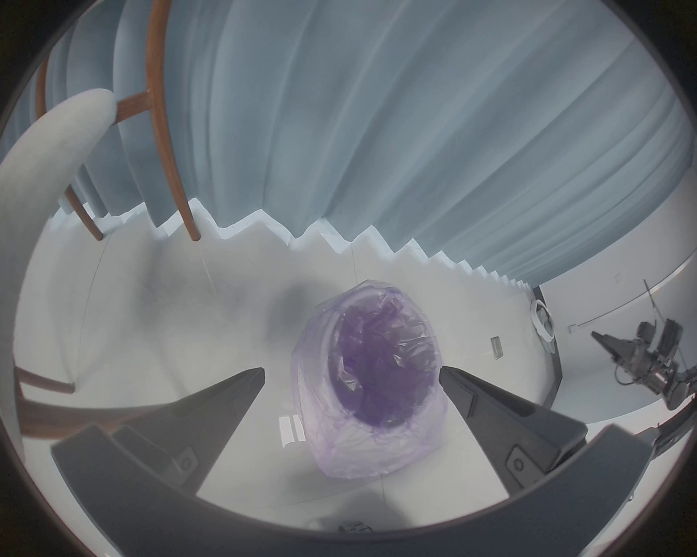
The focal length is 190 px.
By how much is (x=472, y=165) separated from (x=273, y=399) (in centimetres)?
75.2

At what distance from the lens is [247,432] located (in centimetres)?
30.9

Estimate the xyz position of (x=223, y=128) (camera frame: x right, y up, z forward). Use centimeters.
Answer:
(-22.3, 26.9, 23.8)

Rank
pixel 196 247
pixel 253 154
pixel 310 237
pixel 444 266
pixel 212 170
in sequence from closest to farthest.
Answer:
1. pixel 212 170
2. pixel 253 154
3. pixel 196 247
4. pixel 310 237
5. pixel 444 266

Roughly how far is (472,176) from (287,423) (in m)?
0.758

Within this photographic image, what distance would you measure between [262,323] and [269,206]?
0.331 m

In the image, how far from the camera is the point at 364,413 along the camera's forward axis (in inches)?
9.01

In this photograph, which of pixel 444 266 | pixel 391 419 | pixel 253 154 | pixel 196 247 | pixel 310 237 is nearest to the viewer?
pixel 391 419

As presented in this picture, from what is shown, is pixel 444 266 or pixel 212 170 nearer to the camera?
pixel 212 170

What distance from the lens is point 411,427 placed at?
0.238 m

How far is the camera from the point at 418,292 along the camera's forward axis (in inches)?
28.26

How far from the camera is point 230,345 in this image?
0.378 metres

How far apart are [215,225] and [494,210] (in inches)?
35.54

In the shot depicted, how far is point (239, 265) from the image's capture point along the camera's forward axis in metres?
0.464

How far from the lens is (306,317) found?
48.8 cm

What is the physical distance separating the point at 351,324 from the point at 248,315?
0.285 meters

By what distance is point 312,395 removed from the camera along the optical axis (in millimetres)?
224

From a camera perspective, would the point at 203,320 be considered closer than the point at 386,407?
No

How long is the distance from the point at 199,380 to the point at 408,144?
2.228ft

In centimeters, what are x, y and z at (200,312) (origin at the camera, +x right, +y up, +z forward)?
(-35.5, -8.0, 37.4)

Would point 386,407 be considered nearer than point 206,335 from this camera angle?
Yes

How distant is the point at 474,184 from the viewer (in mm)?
406

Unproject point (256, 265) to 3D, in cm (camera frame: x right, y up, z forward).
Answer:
(-25.6, 3.7, 48.7)
